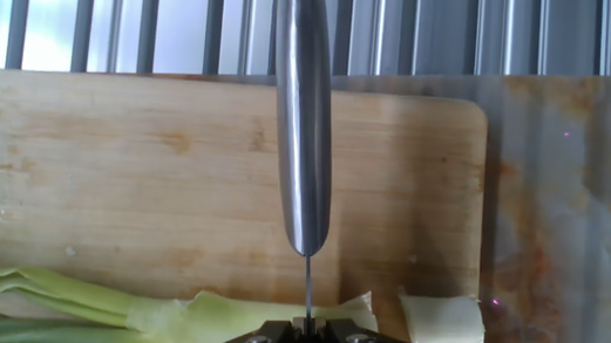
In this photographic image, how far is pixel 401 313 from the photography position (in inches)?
11.85

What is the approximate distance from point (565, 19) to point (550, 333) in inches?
7.61

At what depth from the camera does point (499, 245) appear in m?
0.319

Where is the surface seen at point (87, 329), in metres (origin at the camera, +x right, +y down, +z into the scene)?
(-0.121, 0.088, 0.296)

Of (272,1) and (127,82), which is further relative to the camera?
(272,1)

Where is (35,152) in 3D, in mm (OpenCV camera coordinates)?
(-154, -11, 308)

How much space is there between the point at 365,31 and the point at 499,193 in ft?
0.427

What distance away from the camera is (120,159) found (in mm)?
307

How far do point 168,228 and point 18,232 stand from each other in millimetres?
84

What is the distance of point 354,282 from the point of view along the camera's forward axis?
0.303 metres

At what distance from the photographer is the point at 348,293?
0.302 m

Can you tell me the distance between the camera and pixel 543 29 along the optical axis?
1.080 ft

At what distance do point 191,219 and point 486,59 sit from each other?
204mm

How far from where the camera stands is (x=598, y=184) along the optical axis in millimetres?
320

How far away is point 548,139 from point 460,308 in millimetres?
120

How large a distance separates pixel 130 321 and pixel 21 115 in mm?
133

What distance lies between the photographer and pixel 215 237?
0.304 metres

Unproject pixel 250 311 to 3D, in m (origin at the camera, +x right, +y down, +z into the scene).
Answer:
(-0.030, 0.078, 0.291)

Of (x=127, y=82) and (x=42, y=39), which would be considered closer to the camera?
(x=127, y=82)

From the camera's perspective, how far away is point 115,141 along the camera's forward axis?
30.8cm
